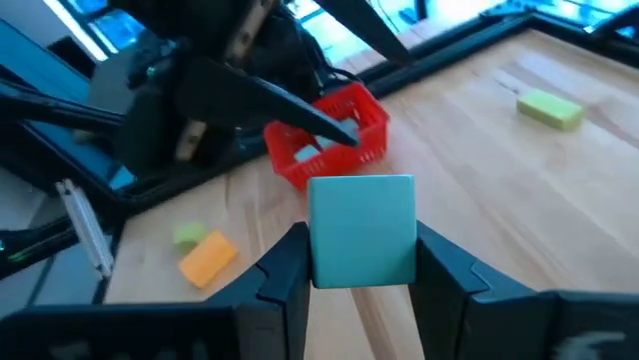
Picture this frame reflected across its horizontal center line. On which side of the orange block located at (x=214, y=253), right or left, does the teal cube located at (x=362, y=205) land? Right
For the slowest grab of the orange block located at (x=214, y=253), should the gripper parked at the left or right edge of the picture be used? Right
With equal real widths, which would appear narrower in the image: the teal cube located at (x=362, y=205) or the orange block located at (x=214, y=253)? The orange block
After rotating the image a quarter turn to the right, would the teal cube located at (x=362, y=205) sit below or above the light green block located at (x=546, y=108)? Above
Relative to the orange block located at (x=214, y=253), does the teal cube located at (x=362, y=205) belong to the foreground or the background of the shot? The foreground
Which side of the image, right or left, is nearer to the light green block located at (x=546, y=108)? Right
